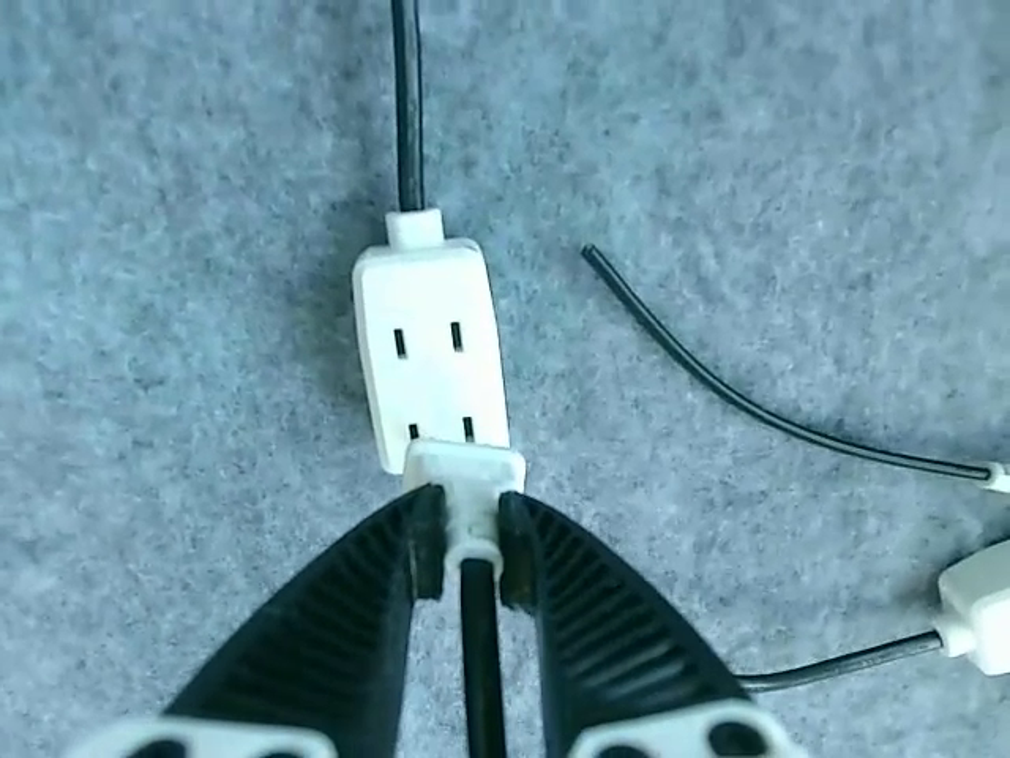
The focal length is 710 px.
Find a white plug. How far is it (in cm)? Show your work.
Location: (430, 351)
Edge pixels: (360, 349), (495, 325)
Apparent span = sqrt((495 - 360)^2 + (349 - 325)^2) = 137 px
Real span ≈ 2.9 cm
Depth = focal length * real span / apparent span = 710 * 2.9 / 137 = 15.0 cm
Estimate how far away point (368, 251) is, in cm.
15.0
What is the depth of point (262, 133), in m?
0.150
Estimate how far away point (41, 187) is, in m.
0.147
